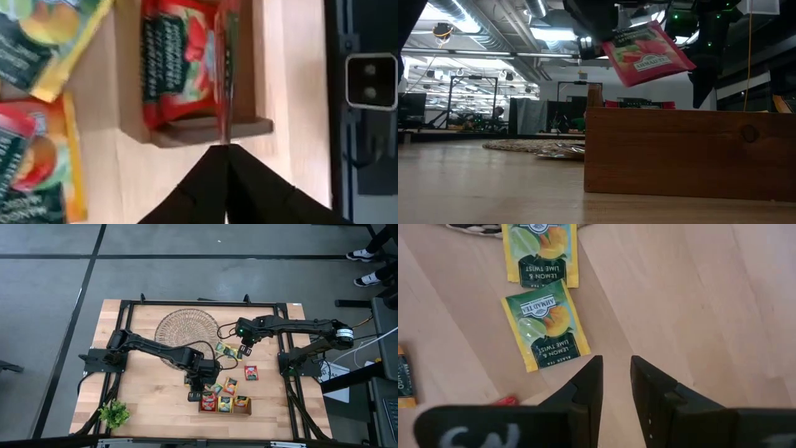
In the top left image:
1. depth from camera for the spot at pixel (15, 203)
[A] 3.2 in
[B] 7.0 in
[B] 7.0 in
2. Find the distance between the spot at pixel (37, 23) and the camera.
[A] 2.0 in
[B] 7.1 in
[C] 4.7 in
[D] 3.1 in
[B] 7.1 in
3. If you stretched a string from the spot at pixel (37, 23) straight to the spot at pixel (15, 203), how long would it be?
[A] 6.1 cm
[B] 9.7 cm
[B] 9.7 cm
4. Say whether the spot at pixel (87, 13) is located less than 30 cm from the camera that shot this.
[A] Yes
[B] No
[A] Yes
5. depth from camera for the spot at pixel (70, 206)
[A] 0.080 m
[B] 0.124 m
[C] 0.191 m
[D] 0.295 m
[C] 0.191 m
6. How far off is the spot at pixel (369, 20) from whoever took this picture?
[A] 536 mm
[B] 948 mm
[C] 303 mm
[C] 303 mm
